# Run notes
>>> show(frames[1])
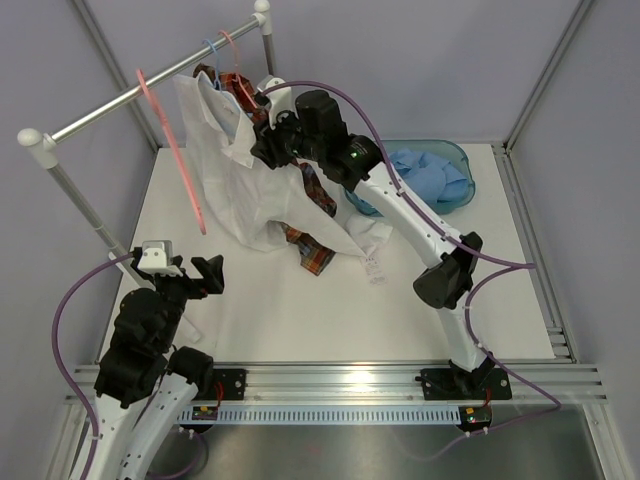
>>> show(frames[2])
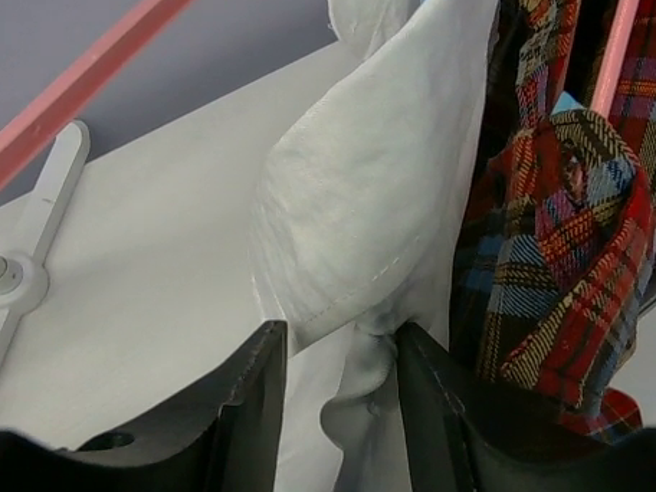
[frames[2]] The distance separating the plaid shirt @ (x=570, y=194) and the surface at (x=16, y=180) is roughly 62.7 cm.
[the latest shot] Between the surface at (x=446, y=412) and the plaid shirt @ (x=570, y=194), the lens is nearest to the surface at (x=446, y=412).
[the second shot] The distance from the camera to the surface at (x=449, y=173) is 12.0 cm.
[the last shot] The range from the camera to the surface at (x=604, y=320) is 12.3 cm.
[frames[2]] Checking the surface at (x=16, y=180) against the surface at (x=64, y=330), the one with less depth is the surface at (x=64, y=330).
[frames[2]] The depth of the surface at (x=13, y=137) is 21.6 cm.
